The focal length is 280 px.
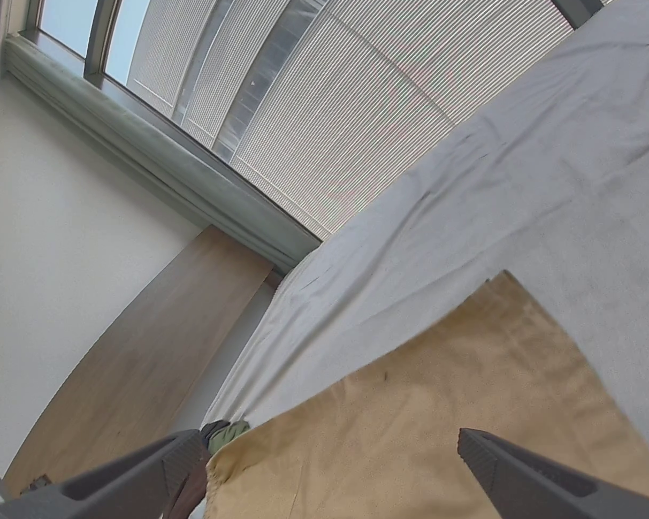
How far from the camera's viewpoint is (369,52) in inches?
33.01

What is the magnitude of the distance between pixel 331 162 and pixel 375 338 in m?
0.914

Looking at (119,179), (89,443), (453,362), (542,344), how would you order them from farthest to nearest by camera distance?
1. (119,179)
2. (89,443)
3. (453,362)
4. (542,344)

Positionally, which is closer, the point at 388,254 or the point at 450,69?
the point at 388,254

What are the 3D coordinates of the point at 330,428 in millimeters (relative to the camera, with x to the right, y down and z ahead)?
(6, 174, 255)

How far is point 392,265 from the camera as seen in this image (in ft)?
1.516

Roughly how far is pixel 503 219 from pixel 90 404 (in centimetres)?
118.4

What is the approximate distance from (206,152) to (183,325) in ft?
2.666

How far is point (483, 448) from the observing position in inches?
2.57

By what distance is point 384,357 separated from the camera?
27.5 cm

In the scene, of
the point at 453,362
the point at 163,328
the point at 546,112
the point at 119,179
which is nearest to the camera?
the point at 453,362

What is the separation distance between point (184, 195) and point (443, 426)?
1380 mm

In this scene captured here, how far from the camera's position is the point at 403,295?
369mm

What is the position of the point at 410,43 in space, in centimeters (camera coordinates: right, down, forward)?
(27.8, -72.3, 77.9)

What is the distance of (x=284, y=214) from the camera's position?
1.305m

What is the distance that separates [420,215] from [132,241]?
1224mm

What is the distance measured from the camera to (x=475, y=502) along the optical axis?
0.341 ft

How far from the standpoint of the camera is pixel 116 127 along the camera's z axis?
42.52 inches

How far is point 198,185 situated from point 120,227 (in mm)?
424

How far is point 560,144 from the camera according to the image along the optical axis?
0.913 ft

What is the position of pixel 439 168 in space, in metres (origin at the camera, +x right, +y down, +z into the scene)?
(0.269, -0.219, 0.618)

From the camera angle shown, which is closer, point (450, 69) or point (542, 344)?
point (542, 344)

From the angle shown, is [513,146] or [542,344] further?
[513,146]
